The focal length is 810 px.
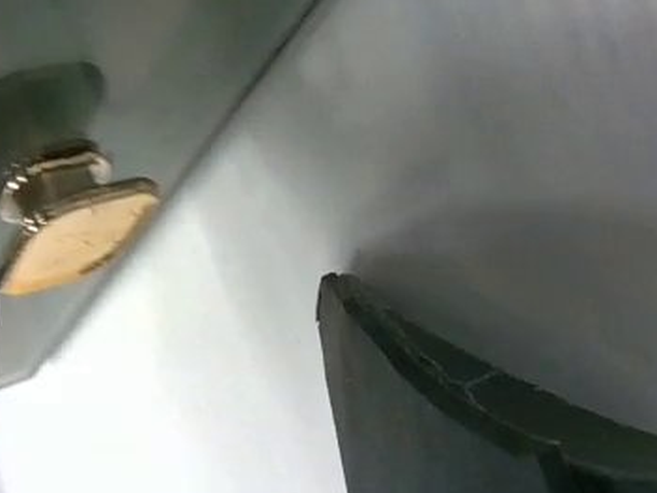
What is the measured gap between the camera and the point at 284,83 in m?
0.157

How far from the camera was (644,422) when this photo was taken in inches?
4.69

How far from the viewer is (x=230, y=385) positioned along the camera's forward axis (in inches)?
7.79

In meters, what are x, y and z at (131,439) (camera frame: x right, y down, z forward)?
(-0.062, 0.061, 0.249)

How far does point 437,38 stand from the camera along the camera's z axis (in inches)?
5.03

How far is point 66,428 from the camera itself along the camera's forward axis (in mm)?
293

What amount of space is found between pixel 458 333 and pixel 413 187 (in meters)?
0.025

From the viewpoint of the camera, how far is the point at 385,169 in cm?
14.2

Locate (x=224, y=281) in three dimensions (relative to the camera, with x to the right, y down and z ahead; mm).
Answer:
(-25, 8, 189)

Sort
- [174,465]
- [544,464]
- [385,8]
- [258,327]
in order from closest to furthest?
[544,464] < [385,8] < [258,327] < [174,465]

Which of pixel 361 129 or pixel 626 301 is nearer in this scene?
pixel 626 301

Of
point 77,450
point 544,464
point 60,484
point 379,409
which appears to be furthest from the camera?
point 60,484

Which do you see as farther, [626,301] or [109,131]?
[109,131]

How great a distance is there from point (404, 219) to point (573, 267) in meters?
0.031

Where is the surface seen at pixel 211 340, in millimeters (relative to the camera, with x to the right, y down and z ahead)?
(-29, 23, 199)

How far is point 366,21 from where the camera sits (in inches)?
5.41

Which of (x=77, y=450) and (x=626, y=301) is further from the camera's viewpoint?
(x=77, y=450)

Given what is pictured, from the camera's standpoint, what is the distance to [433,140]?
13.3cm

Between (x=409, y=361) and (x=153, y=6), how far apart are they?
6.3 cm

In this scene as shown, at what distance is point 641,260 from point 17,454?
31.1 centimetres

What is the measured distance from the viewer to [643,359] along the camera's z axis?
0.117 metres

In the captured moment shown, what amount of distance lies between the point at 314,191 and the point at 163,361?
0.289 feet

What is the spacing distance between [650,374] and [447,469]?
0.137 ft
